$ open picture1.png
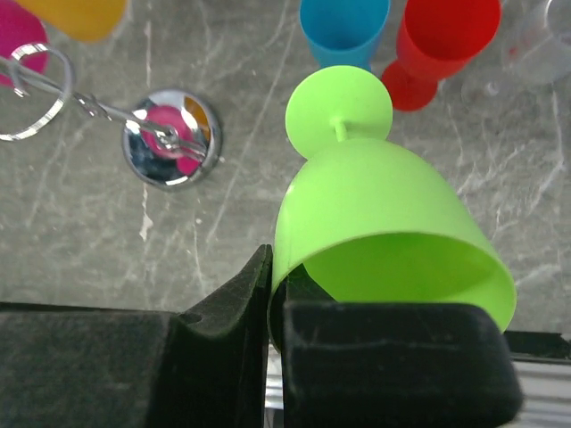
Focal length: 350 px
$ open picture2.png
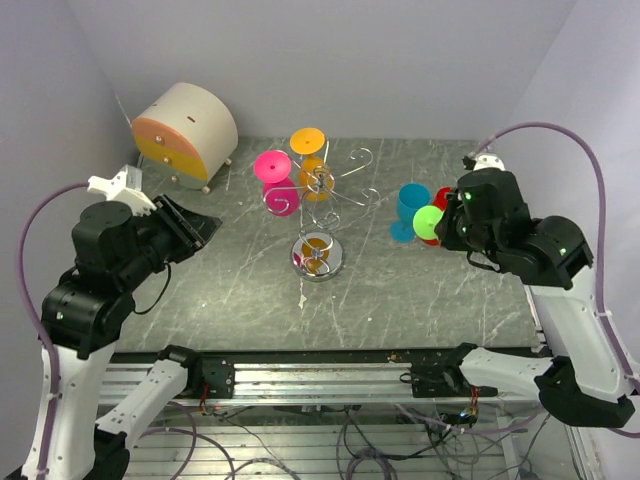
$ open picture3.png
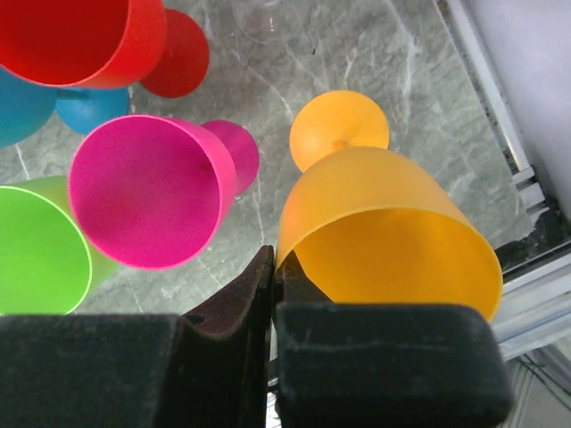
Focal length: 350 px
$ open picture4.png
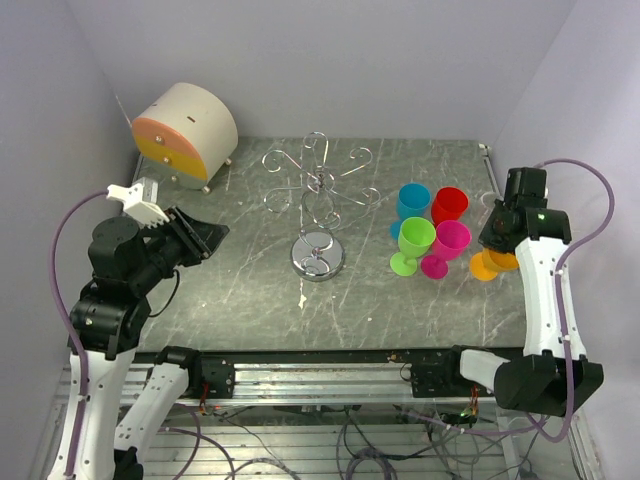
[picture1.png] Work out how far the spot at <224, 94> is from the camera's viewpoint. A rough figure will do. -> Approximately 20 inches.
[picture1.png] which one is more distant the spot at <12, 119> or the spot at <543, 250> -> The spot at <12, 119>.
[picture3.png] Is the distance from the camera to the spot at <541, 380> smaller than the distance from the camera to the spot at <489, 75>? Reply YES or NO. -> NO
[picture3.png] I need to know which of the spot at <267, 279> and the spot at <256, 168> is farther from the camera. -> The spot at <256, 168> lies farther out.
